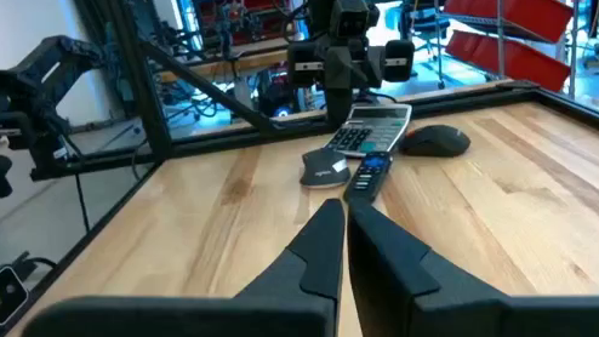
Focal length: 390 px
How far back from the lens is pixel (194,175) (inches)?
26.3 in.
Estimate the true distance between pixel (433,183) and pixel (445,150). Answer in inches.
3.2 in.
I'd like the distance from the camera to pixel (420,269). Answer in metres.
0.066 m.
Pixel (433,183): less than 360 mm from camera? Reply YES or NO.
NO.
